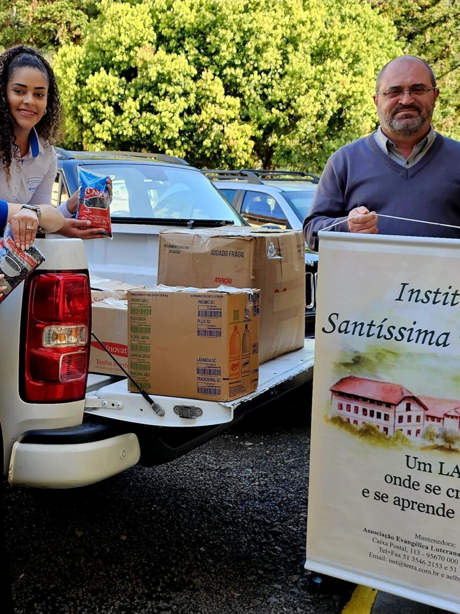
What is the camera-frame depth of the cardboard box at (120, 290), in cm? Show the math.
Opposite edges: (91, 290), (145, 286)
Physical span across the view ≈ 27.4 cm
Span in the image = √((145 - 91)² + (290 - 286)²) = 54 px
Focal length ≈ 770 px
Distance from the camera = focal length × physical span / span in the image = 770 × 27.4 / 54 = 390.7 cm
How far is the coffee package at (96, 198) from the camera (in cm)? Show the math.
Opposite edges: (107, 176), (107, 236)
Physical span across the view ≈ 24.3 cm
Span in the image = 236 - 176 = 60 px
Distance from the camera = focal length × physical span / span in the image = 770 × 24.3 / 60 = 311.9 cm
